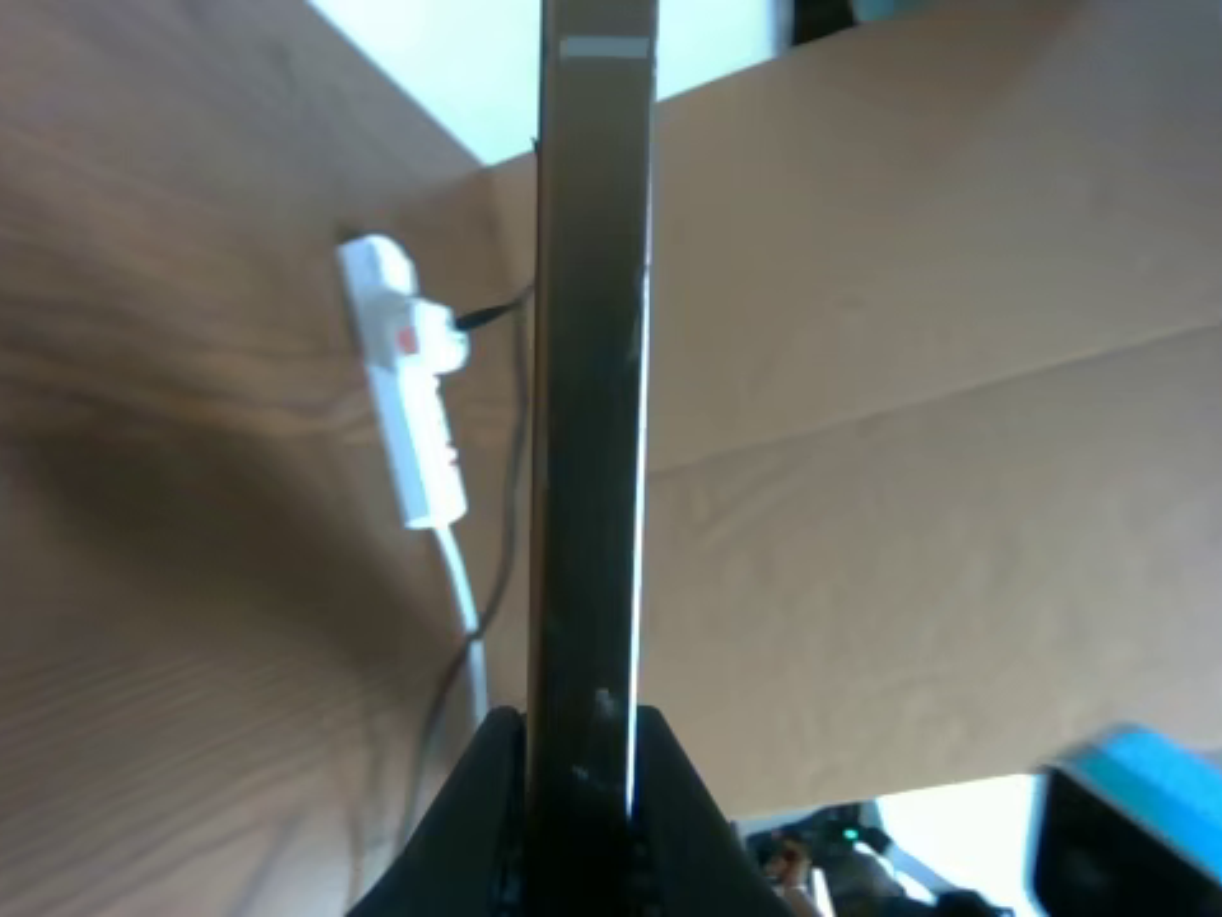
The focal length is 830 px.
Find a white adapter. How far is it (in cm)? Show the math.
Pixel: (411, 340)
Endpoints: (387, 239), (457, 518)
Apparent size = sqrt((457 - 387)**2 + (518 - 239)**2) = 288 px
Real size ~ 20.3 cm
Depth = focal length * real size / apparent size = 830 * 20.3 / 288 = 58.5 cm
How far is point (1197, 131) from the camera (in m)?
0.777
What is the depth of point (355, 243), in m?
0.569
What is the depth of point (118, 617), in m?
0.314
